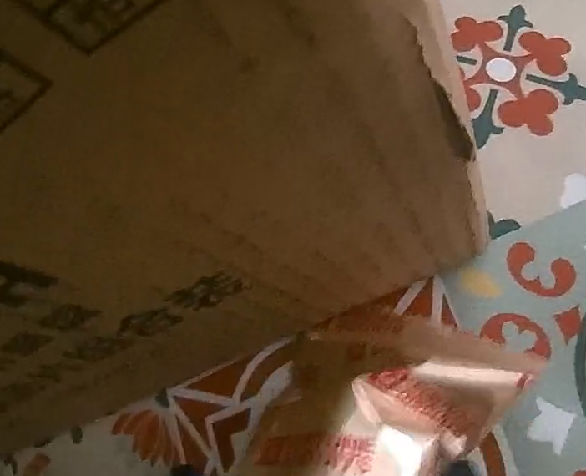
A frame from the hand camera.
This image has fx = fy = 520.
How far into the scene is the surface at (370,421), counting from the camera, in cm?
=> Around 9 centimetres.
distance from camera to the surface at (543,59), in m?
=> The depth is 0.14 metres.
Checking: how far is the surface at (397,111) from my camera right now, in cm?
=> About 6 centimetres from the camera.
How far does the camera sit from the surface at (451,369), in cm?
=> It's about 10 centimetres away.
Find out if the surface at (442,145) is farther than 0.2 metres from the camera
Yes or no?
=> no
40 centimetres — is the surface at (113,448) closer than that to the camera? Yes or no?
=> yes
